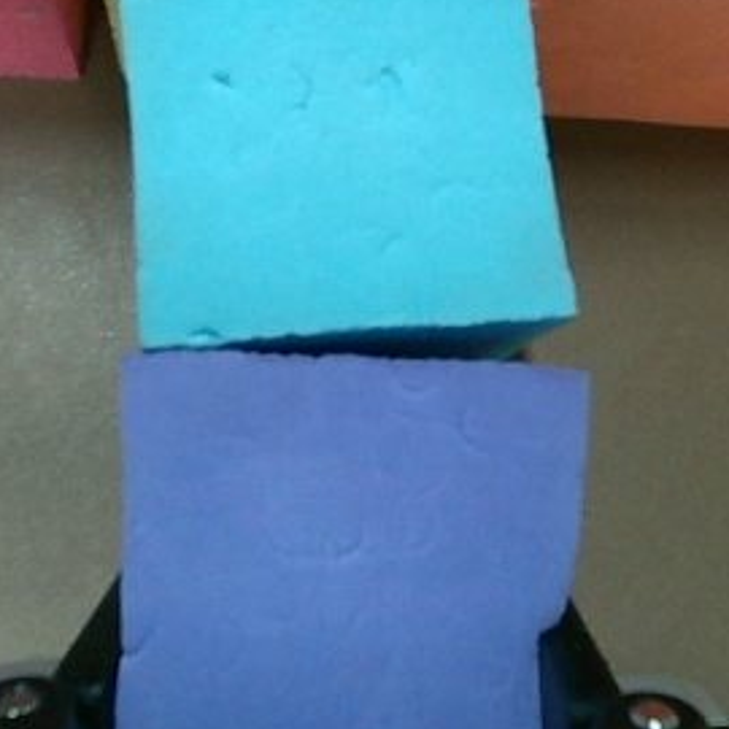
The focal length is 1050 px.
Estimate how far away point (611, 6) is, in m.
0.167
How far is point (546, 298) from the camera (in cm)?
13.8
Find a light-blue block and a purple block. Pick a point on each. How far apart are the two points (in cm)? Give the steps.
Light-blue block: pixel (344, 171), depth ~ 13.8 cm
Purple block: pixel (352, 525), depth ~ 12.8 cm
Offset across the image ~ 4.4 cm
Depth offset = 13.8 - 12.8 = 1.0 cm
Distance = sqrt(offset across the image**2 + depth offset**2) = sqrt(4.4**2 + 1.0**2) = 4.5 cm
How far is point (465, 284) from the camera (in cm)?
13.7
